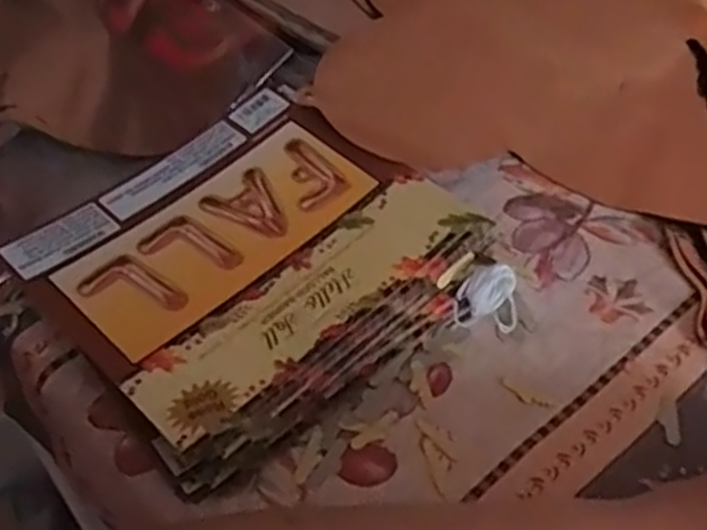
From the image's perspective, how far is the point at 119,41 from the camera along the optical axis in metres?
0.546

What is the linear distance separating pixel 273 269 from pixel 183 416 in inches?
3.69

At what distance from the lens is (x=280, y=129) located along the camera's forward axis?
1.573ft

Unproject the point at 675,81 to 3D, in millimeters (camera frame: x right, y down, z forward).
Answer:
(218, -124, 547)

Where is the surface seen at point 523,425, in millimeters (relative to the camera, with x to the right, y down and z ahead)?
(83, 78, 394)

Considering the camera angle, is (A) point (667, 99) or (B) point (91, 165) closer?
(B) point (91, 165)

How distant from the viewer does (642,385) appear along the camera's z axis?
0.410m

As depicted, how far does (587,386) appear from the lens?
1.343ft

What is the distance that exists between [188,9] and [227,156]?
13.2 cm

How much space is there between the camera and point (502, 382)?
1.340 feet

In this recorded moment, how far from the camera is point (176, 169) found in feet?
1.513

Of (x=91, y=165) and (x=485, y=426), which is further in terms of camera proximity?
(x=91, y=165)

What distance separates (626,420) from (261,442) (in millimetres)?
178

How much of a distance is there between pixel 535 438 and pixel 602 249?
0.133 m

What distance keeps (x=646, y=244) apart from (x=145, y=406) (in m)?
0.294

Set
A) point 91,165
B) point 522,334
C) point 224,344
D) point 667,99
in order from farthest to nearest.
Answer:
1. point 667,99
2. point 91,165
3. point 522,334
4. point 224,344

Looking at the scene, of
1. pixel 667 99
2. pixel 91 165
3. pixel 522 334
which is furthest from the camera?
pixel 667 99

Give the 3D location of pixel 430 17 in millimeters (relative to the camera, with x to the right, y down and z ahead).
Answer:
(52, -165, 539)

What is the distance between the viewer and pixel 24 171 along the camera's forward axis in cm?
47.2

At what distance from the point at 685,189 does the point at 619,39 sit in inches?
5.30

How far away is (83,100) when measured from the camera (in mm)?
511

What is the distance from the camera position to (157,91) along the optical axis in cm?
52.5
